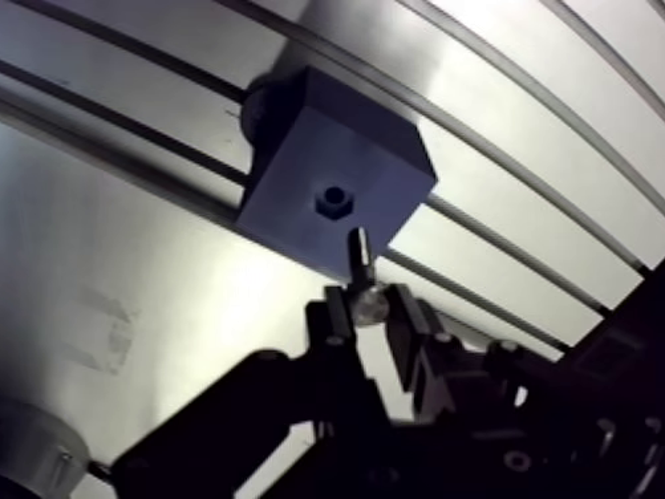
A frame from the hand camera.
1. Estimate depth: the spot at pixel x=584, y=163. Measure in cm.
31.1 centimetres
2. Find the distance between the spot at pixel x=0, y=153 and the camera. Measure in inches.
11.3 inches
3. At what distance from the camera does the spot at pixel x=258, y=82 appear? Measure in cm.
28.1 centimetres
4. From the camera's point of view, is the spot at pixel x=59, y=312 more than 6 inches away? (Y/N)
Y
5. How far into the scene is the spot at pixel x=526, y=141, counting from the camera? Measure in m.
0.303 metres
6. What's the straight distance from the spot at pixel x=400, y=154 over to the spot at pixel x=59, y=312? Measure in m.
0.306 metres
